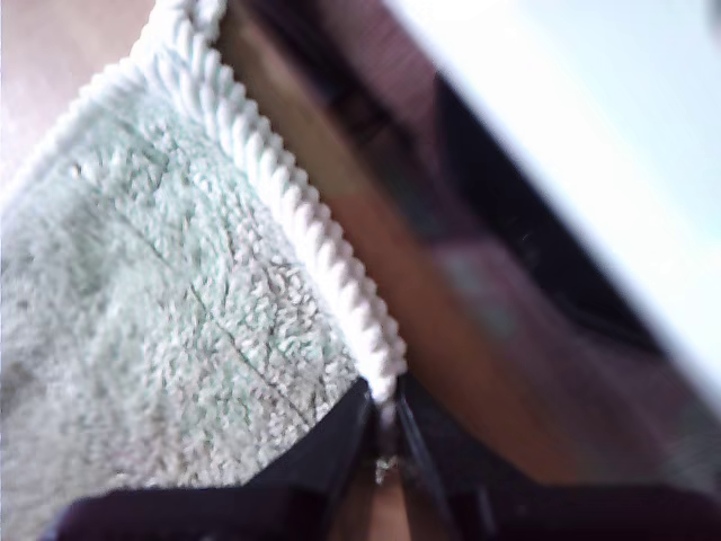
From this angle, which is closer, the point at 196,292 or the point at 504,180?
the point at 504,180

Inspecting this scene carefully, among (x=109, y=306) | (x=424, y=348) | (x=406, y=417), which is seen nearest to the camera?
(x=406, y=417)

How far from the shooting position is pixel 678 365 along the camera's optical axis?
0.378 ft

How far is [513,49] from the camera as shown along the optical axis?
0.121m

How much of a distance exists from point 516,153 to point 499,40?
0.089 ft

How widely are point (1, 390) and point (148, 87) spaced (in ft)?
0.366

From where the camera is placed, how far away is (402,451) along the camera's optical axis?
0.367 feet

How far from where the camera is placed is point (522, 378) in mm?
126

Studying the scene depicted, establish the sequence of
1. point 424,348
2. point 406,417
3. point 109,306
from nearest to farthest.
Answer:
point 406,417 < point 424,348 < point 109,306

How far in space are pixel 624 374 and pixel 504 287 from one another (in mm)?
34

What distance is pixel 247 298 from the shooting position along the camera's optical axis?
14.4 centimetres

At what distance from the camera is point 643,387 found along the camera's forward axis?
0.118 m

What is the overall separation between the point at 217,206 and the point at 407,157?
2.21 inches

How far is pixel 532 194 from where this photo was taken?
0.124 metres

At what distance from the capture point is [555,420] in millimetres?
124

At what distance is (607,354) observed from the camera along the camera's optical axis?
12.0 cm

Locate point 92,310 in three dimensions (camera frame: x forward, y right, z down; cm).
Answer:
(16.1, -8.7, 1.1)

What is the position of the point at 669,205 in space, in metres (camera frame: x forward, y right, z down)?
(0.111, 0.065, -0.015)

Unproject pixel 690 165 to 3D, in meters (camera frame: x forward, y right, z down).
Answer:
(0.109, 0.069, -0.024)

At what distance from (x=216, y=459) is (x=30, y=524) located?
0.075 metres

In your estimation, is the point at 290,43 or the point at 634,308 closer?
the point at 634,308

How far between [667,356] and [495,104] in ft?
0.233
